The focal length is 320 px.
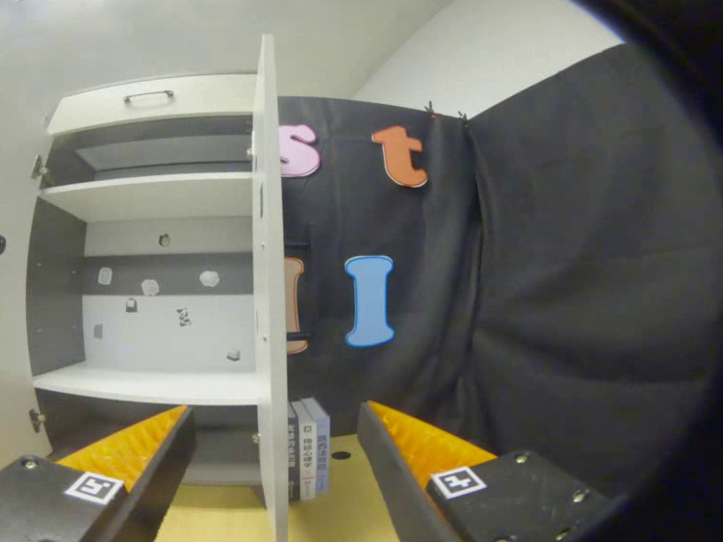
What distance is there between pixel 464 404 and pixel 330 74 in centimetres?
256.6

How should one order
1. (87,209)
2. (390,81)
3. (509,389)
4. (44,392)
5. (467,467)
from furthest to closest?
(390,81)
(509,389)
(87,209)
(44,392)
(467,467)

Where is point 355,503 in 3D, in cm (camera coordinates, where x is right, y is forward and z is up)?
(3.8, 52.1, -59.4)

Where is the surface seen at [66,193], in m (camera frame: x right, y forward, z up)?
(-0.559, 0.381, 0.192)

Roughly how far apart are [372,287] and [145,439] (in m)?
0.886

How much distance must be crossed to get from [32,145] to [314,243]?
0.792m

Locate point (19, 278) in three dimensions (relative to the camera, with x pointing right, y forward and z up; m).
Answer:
(-0.577, 0.284, -0.008)

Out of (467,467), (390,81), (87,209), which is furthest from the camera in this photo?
(390,81)

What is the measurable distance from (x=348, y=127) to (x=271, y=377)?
103.9 centimetres

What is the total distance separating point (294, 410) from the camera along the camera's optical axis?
584 millimetres

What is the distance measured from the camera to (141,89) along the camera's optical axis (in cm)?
40.7

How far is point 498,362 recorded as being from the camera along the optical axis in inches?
37.60

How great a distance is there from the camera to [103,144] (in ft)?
1.513

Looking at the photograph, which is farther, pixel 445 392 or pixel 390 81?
pixel 390 81

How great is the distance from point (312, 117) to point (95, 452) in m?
1.154

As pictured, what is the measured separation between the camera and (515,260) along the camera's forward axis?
3.123 feet

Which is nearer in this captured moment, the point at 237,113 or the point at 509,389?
the point at 237,113

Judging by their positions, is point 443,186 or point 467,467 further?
point 443,186

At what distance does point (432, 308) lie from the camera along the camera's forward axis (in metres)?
1.017

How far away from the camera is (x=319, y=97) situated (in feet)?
3.312

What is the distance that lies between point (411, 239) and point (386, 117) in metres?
0.554

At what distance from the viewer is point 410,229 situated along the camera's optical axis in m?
1.031

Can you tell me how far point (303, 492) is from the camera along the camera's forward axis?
0.514 metres
